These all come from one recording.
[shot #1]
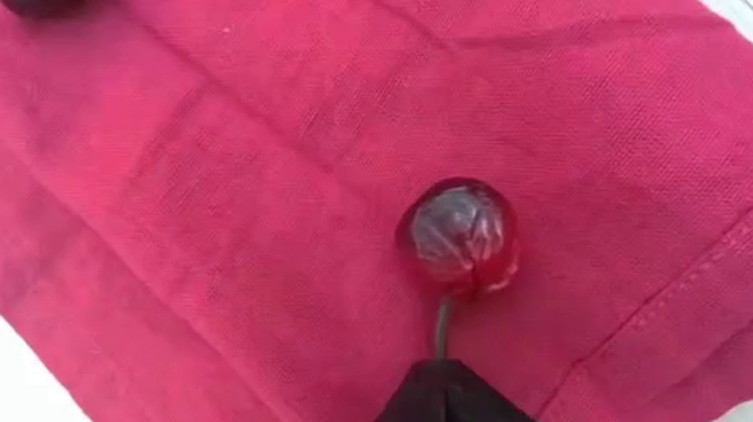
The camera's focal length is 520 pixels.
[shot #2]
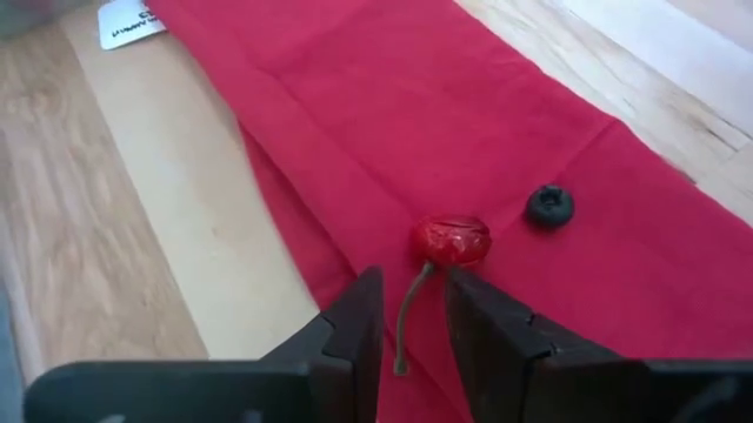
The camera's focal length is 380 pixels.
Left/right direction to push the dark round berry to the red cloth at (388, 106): left.
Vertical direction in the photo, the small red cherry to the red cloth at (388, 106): up.
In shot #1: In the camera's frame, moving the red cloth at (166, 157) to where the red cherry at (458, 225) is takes 5.8 cm right, 1.6 cm down and 1.5 cm back.
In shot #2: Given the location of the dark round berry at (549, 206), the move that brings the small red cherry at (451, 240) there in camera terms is 3.7 cm right, 1.1 cm up and 1.5 cm forward.
